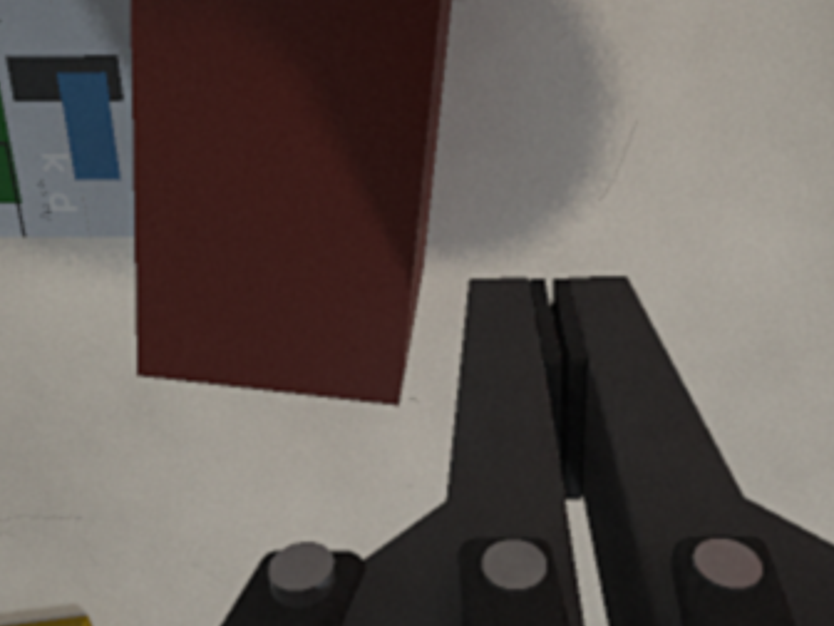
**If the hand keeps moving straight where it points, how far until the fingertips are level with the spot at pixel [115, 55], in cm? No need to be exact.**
5

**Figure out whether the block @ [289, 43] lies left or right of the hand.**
left

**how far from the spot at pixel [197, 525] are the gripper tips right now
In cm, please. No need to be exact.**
12

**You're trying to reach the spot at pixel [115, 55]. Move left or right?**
left

